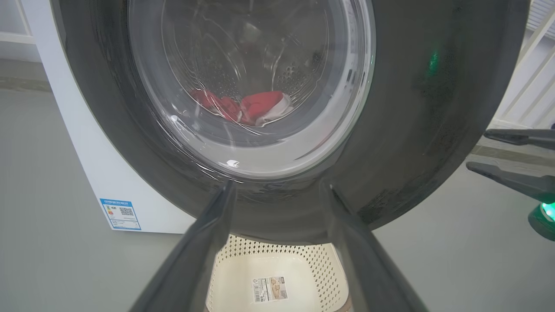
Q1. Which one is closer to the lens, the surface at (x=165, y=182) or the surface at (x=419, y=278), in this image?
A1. The surface at (x=165, y=182)

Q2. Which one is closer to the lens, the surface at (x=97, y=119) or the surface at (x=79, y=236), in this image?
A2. The surface at (x=97, y=119)

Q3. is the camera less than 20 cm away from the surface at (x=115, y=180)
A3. No

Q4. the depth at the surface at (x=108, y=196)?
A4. 43.9 cm

